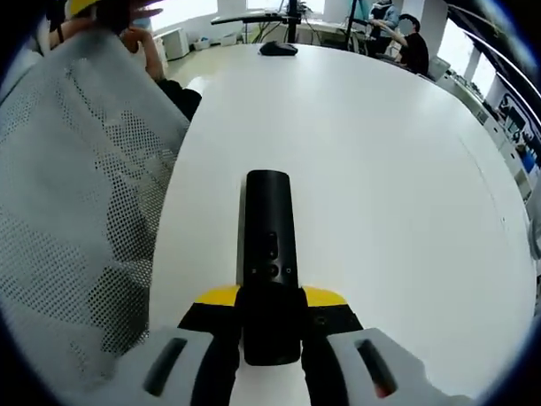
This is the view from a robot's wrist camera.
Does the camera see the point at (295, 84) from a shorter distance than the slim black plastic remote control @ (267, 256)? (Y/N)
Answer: N
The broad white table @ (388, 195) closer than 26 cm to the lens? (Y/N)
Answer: Y
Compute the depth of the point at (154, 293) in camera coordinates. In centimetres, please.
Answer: 12.0 cm.
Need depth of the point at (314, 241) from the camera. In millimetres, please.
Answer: 147 mm.
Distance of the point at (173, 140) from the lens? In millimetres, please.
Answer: Roughly 214 mm from the viewpoint.
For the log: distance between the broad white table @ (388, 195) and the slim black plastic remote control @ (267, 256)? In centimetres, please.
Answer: Looks like 14.1 cm.
